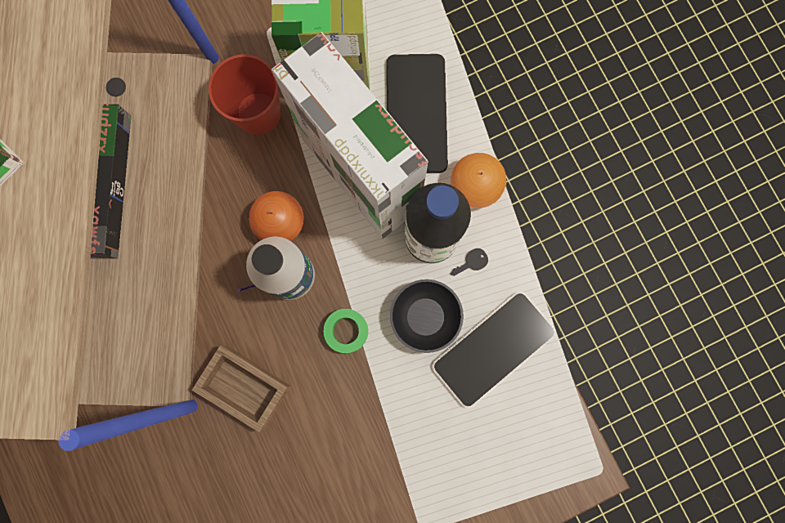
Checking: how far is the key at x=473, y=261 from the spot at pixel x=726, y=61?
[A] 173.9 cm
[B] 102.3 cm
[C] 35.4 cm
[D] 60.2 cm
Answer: [B] 102.3 cm
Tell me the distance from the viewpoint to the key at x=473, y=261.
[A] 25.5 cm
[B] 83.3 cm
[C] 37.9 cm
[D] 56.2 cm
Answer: [B] 83.3 cm
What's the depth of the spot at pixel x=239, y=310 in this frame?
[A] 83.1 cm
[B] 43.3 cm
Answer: [A] 83.1 cm
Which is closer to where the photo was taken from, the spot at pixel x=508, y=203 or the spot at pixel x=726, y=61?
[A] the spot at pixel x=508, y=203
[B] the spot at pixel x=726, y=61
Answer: [A] the spot at pixel x=508, y=203
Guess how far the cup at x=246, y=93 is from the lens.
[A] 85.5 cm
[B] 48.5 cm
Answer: [A] 85.5 cm
